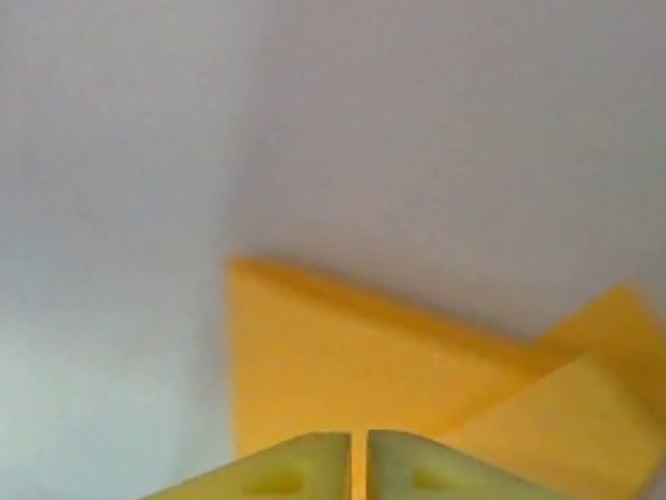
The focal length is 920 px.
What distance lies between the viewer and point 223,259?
0.173 m

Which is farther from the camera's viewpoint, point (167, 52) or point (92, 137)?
point (92, 137)

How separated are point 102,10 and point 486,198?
0.302 ft

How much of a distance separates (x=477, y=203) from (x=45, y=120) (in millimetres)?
110

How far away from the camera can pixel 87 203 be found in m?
0.198

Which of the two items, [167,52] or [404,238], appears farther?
[167,52]

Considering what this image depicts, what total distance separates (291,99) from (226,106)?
0.016 meters

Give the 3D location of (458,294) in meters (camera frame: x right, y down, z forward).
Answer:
(0.019, 0.006, 0.140)

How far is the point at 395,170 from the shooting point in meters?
0.142

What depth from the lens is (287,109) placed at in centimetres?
15.3

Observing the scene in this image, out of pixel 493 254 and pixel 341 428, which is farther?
pixel 341 428

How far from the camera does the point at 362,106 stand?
0.143m

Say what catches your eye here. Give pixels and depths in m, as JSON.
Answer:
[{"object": "paper plane", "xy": [376, 372], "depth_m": 0.152}]

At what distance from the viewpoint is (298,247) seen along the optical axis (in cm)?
15.9

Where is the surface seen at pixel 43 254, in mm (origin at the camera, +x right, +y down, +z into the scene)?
(-67, 1, 215)

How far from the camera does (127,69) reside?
0.179 metres

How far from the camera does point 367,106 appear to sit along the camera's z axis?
0.142 m

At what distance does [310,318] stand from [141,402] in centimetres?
6.1
